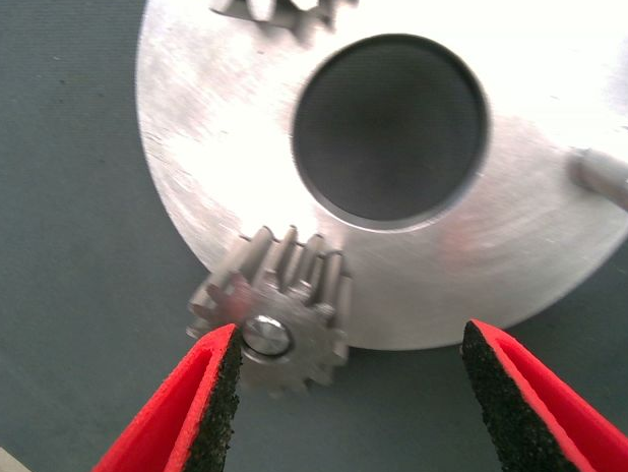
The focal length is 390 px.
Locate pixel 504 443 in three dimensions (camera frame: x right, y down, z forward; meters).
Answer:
(0.036, 0.039, 0.072)

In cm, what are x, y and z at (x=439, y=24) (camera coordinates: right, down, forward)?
(3.0, -5.0, 9.2)

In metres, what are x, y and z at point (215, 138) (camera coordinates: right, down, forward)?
(-0.028, -0.027, 0.112)

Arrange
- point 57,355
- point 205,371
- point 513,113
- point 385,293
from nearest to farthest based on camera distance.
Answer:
1. point 205,371
2. point 513,113
3. point 385,293
4. point 57,355

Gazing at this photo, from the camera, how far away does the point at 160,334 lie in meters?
0.15

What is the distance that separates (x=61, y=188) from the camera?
0.440 feet

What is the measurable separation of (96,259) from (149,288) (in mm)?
22

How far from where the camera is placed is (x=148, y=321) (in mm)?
152

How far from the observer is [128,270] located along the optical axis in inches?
5.66

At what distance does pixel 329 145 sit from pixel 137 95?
5.7cm

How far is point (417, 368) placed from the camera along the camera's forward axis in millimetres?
141

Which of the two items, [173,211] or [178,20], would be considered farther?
[173,211]

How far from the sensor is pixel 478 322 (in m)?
0.09

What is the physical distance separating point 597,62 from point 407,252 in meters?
0.07

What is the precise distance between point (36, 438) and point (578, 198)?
0.25m

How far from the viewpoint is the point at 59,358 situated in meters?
0.17

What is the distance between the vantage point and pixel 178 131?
0.11 metres

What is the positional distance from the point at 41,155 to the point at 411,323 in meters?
0.14

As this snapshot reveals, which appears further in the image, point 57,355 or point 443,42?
point 57,355

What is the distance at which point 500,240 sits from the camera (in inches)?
4.42

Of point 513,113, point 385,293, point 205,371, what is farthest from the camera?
point 385,293

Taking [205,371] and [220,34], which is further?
[220,34]

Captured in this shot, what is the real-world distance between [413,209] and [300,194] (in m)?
0.03
